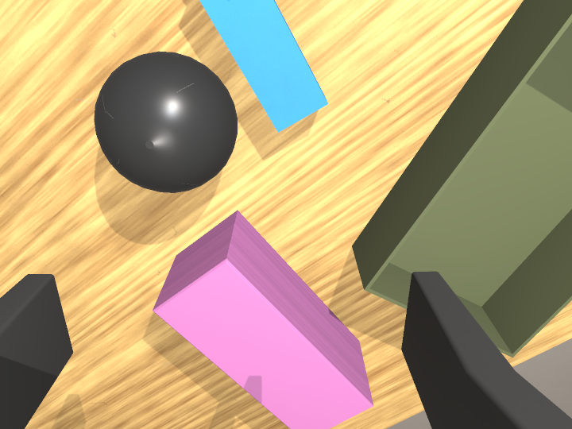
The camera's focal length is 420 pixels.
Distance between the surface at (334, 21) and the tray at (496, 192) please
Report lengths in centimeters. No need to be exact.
~14cm
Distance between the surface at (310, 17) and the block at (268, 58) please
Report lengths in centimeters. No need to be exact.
~4cm
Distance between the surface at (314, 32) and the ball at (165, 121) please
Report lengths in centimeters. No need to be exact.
~10cm
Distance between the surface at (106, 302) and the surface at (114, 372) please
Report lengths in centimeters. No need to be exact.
~7cm
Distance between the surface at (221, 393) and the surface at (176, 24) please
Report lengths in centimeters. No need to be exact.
~27cm
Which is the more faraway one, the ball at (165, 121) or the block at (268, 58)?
the block
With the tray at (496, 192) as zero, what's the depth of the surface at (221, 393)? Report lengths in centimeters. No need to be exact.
~8cm
